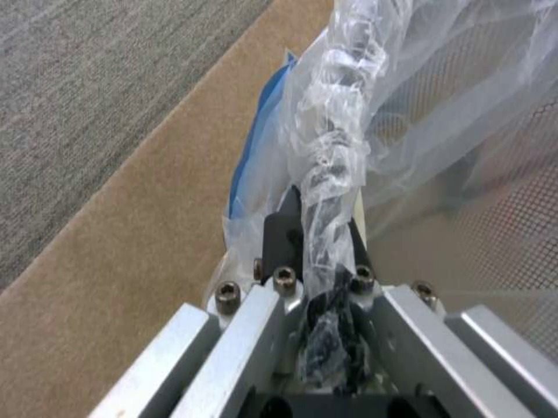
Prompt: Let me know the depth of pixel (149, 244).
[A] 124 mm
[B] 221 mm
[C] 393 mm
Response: C

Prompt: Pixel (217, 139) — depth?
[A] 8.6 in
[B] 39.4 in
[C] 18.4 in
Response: C

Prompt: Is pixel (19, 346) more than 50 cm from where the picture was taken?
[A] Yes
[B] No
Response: B

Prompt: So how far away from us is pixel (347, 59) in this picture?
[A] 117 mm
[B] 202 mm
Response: A

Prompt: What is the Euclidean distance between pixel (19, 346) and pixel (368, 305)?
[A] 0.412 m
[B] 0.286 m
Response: A

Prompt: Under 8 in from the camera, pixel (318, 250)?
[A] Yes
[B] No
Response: A

